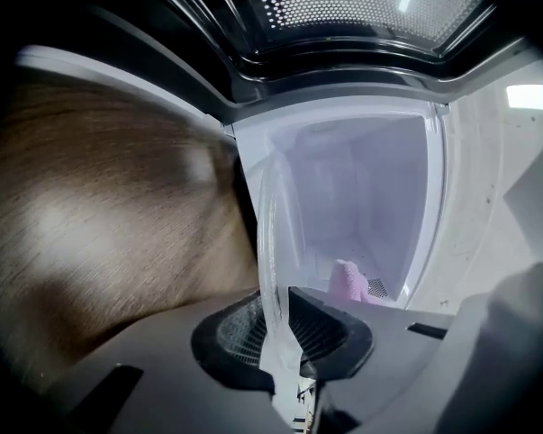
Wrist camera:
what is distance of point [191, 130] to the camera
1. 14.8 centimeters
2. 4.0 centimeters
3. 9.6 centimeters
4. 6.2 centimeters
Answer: 3
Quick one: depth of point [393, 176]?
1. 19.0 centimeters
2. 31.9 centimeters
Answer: 1
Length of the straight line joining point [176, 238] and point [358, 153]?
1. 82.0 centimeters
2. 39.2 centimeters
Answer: 2
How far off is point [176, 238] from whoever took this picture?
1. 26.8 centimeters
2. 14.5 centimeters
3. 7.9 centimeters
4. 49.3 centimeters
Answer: 3
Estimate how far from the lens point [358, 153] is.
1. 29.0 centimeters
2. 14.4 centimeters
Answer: 1
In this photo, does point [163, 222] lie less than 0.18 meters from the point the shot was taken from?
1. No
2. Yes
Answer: 2
